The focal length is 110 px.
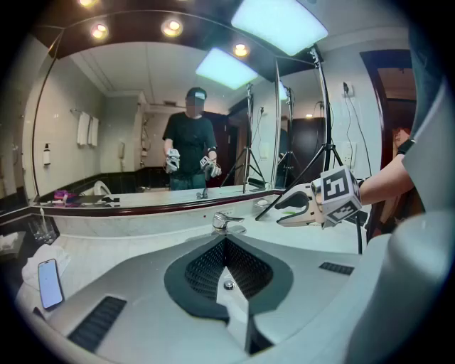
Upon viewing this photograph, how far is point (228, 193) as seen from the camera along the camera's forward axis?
964mm

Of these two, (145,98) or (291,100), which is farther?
(145,98)

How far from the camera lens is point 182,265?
2.13 inches

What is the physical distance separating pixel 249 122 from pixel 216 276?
0.95 meters

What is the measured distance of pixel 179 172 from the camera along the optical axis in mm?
1012

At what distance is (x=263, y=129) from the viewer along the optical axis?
104.4cm

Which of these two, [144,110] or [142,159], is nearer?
[144,110]

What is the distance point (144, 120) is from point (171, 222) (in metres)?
2.24

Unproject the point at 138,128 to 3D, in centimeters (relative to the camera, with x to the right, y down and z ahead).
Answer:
(-143.2, -85.6, 136.1)

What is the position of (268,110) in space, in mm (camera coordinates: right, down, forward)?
(448, -741, 972)

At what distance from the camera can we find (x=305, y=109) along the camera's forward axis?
2.300 feet

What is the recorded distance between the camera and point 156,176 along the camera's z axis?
6.488 ft

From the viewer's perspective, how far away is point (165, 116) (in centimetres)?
179.3

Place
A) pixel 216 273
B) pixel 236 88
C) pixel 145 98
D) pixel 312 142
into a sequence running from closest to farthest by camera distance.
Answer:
pixel 216 273, pixel 312 142, pixel 236 88, pixel 145 98

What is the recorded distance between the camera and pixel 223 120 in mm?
1917

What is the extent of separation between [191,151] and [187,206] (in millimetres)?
743

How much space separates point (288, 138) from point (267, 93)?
0.59 m
